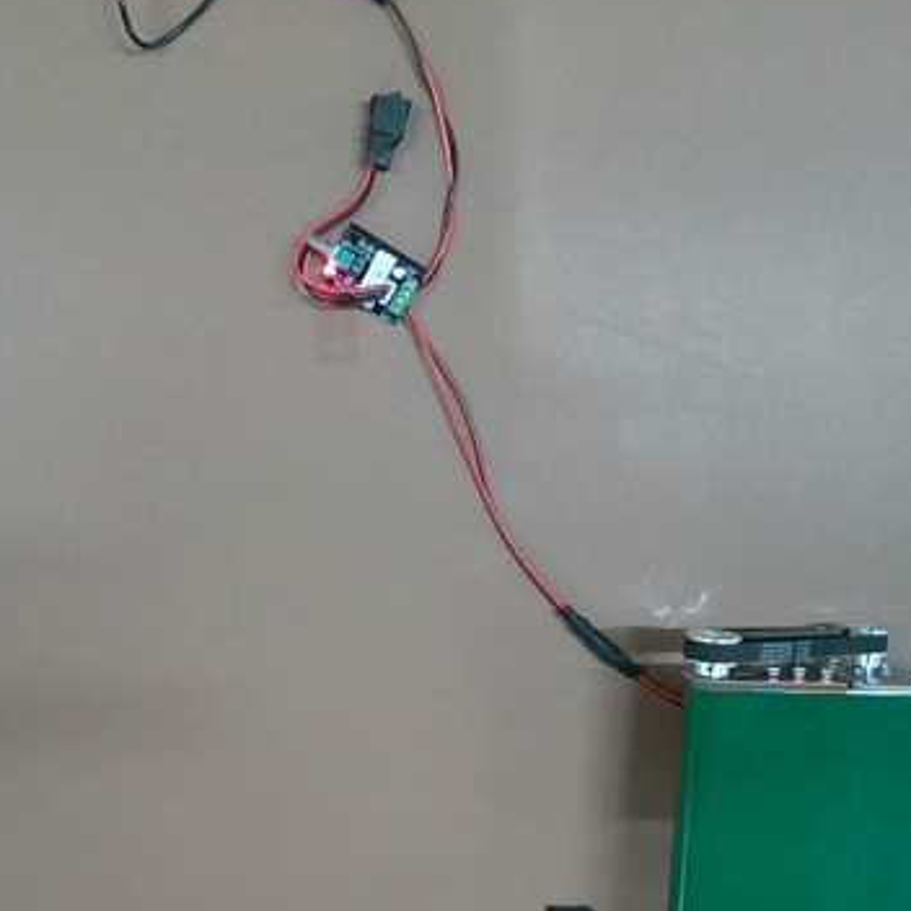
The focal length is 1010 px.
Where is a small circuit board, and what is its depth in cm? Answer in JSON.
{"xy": [363, 260], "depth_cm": 54.2}
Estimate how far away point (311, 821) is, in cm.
59.5
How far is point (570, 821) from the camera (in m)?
0.60
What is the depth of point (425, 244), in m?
0.55
